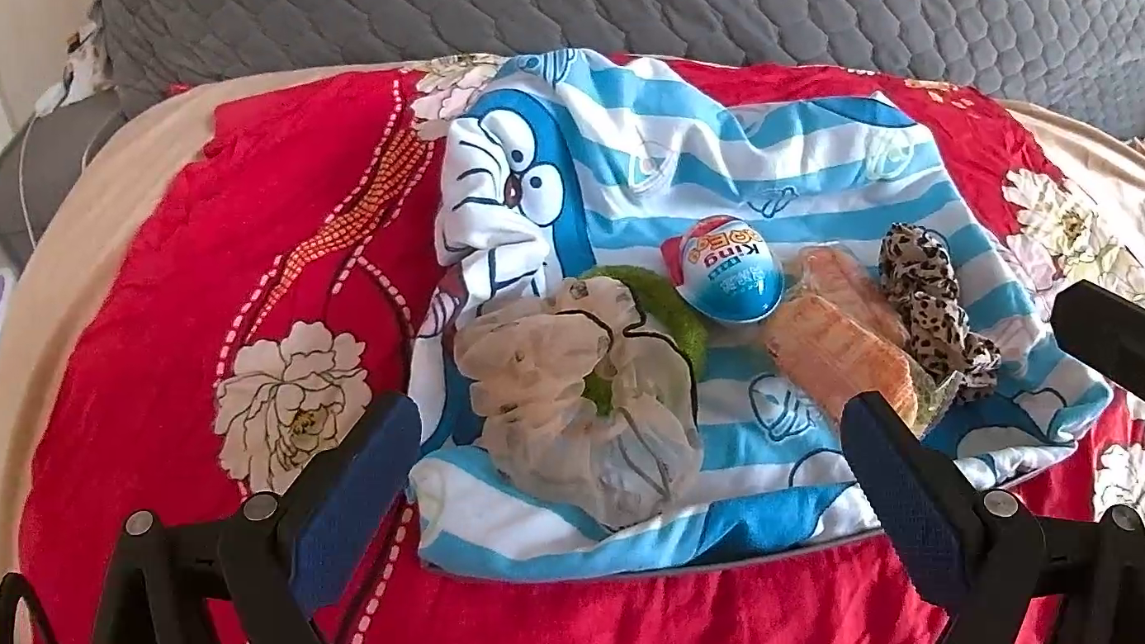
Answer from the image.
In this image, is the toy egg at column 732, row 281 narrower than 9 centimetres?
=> yes
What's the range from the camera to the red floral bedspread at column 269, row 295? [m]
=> Somewhere near 0.219 metres.
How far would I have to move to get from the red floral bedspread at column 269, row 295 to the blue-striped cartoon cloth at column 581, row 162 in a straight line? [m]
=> Estimated: 0.186 metres.
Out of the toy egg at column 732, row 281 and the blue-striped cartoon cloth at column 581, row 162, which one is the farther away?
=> The blue-striped cartoon cloth sits farther back.
